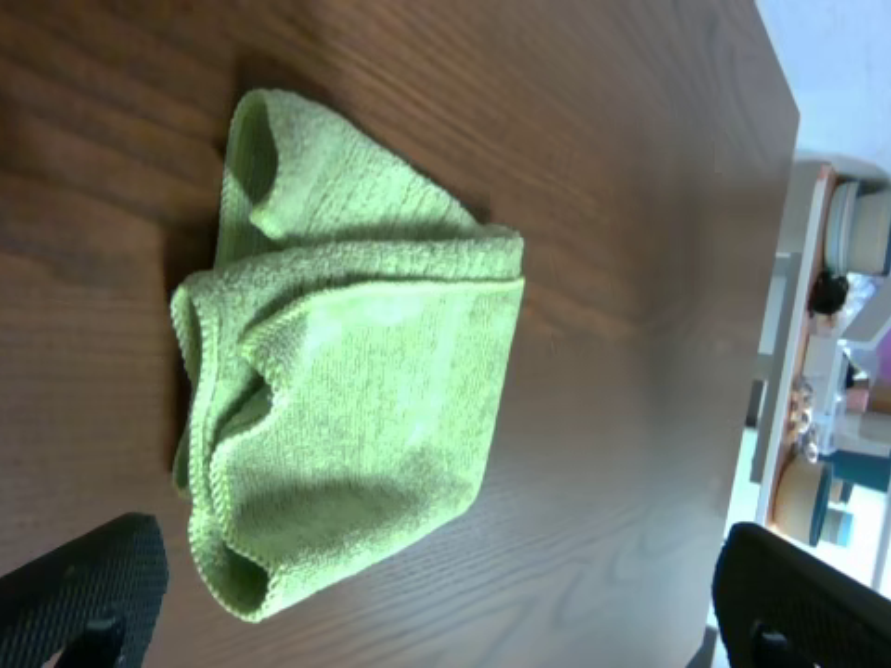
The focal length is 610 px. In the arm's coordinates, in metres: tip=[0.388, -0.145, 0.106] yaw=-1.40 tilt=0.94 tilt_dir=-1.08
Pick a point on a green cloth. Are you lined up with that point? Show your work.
Green cloth: pixel (346, 318)
Spot straight below the gripper: (95, 405)
Error right in the picture: about 0.068 m
Error up in the picture: about 0.019 m
Picture right, in the arm's axes = (cos(yaw), sin(yaw)) = (cos(-1.40), sin(-1.40)) = (0.170, -0.985)
Picture up, in the arm's axes = (-sin(yaw), cos(yaw)) = (0.985, 0.170)
Move = error right * picture right + error up * picture up = 0.068 * (0.170, -0.985) + 0.019 * (0.985, 0.170) = (0.030, -0.064) m
Goal = tip + move = (0.388, -0.145) + (0.030, -0.064) = (0.418, -0.209) m
Distance to move = sqrt(0.030^2 + (-0.064)^2) = 0.071 m
Lined up (within 0.02 m)? 0.071 >= 0.02, so no
